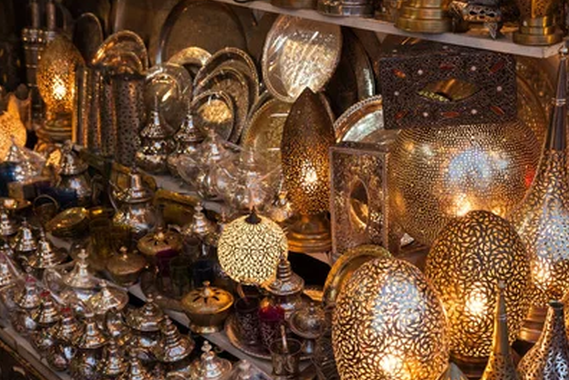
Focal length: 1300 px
Q: Estimate the camera's range to the round decorative plate at (x=299, y=56). Answer in a sentence.
A: The range from the camera to the round decorative plate at (x=299, y=56) is 3.08 m.
Q: Estimate how far from the lens the onion-shaped lamp at (x=553, y=220) is. Answer in a sentence.
A: Along the camera's viewing axis, the onion-shaped lamp at (x=553, y=220) is 2.42 m out.
Q: The metal lantern at (x=479, y=282) and the round decorative plate at (x=299, y=56): distance? Answer in a sentence.
A: The metal lantern at (x=479, y=282) and the round decorative plate at (x=299, y=56) are 0.99 m apart.
Q: Looking at this photo, what's the depth of the metal lantern at (x=479, y=282)? Answer in a sentence.
A: The camera sees the metal lantern at (x=479, y=282) at a depth of 2.27 m.
Q: how much further is the spot at (x=66, y=184) than the spot at (x=480, y=133) from the cam
Answer in a sentence.
A: Along the optical axis, the spot at (x=66, y=184) is offset behind the spot at (x=480, y=133) by 0.99 m.
Q: From the camera, how far is the spot at (x=460, y=337)? Tell me briefly.
A: The depth of the spot at (x=460, y=337) is 2.33 m.
Q: The spot at (x=352, y=354) is how far from the camera? Tell me briefly.
A: The depth of the spot at (x=352, y=354) is 2.18 m.
